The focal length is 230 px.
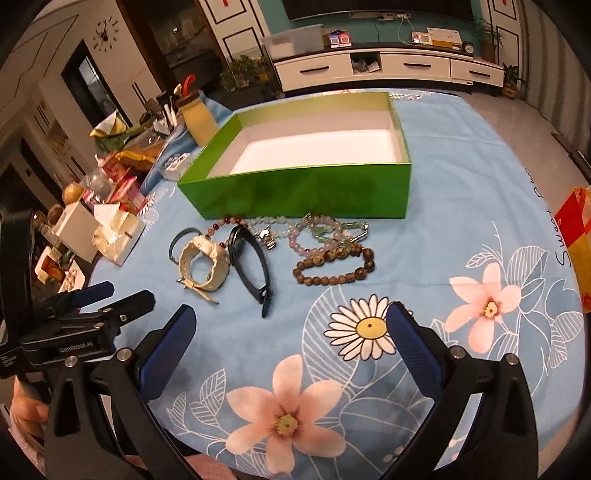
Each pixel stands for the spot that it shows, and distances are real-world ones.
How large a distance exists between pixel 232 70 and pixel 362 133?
192.1 cm

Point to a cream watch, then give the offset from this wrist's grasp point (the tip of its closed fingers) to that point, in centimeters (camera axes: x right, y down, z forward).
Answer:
(201, 264), offset (-11.6, -0.6, 14.3)

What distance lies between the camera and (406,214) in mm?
230

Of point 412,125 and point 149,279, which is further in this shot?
point 412,125

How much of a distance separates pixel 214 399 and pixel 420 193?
31.8 cm

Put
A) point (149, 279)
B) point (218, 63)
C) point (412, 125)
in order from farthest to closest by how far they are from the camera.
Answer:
point (218, 63) → point (412, 125) → point (149, 279)

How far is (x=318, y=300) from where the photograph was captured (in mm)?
204

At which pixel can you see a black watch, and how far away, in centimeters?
[251,266], 24.9 centimeters

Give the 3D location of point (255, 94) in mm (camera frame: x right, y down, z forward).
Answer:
(-296, -1170, 1536)

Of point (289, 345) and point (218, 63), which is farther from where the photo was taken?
point (218, 63)

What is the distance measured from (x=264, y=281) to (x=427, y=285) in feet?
0.531

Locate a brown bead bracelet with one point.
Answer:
[334, 266]

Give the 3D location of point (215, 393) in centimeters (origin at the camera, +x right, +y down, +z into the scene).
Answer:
(-7.3, 14.6, 17.1)

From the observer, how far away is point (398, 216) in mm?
226

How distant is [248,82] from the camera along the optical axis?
1666 mm

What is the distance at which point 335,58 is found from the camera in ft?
4.272

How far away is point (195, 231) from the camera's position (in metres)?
0.313

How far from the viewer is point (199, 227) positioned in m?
0.316

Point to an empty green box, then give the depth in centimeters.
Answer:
(307, 192), 23.0 centimeters

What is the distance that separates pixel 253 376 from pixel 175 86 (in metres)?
3.050

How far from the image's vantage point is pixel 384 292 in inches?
7.49
